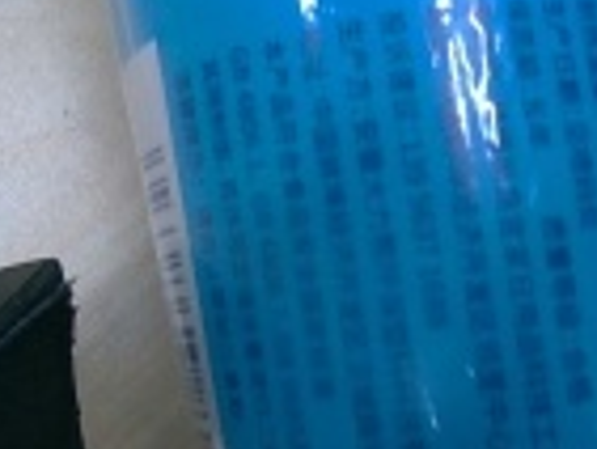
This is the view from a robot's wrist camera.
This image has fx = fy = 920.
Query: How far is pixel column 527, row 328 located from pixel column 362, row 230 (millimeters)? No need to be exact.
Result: About 15 mm, straight-line.
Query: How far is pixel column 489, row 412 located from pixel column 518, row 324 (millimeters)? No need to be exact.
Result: About 7 mm, straight-line.
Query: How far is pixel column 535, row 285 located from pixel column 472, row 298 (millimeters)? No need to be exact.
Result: About 5 mm, straight-line.
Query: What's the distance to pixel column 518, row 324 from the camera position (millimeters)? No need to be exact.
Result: Depth: 69 mm.
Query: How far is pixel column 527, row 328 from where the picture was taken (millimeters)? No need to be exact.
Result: It's roughly 69 mm from the lens.
